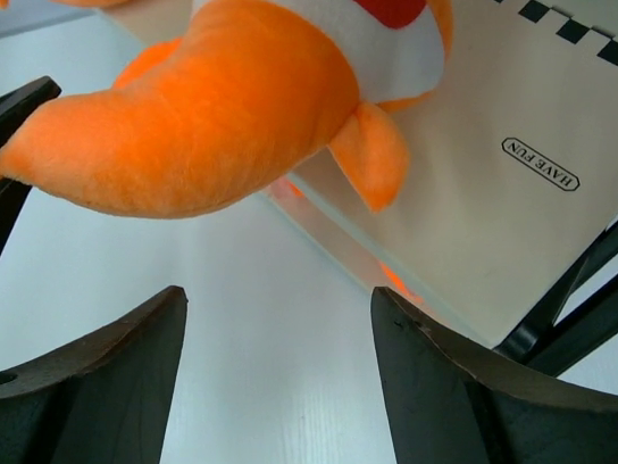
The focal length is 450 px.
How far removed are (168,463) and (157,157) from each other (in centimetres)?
40.7

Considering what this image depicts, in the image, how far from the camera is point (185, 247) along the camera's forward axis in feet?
1.65

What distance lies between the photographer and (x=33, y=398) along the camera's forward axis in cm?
5.8

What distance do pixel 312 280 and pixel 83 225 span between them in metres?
0.30

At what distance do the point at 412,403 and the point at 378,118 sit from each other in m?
0.12

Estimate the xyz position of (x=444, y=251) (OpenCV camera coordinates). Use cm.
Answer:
(6.5, 1.0, 21.8)

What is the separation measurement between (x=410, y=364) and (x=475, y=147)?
0.16 m

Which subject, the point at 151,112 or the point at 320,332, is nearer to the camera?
the point at 151,112

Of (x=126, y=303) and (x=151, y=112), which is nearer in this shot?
(x=151, y=112)

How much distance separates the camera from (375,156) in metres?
0.18

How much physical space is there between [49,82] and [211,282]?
1.131ft

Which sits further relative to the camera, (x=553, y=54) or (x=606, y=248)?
(x=553, y=54)

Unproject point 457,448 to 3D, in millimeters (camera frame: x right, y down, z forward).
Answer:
(25, 37, 77)

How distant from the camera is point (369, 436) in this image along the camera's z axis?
411 millimetres

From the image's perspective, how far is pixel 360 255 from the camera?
0.43 m

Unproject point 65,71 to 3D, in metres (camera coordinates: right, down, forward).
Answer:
(-0.353, -0.233, 0.623)

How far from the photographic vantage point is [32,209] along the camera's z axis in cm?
55.9

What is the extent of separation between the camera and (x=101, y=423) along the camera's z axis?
0.08m

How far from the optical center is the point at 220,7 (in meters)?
0.16

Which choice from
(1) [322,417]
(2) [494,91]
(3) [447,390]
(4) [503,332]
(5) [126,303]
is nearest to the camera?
(3) [447,390]

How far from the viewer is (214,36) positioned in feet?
0.49

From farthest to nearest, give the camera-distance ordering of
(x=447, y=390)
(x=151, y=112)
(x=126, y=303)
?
1. (x=126, y=303)
2. (x=151, y=112)
3. (x=447, y=390)

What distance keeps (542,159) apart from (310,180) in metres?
0.12
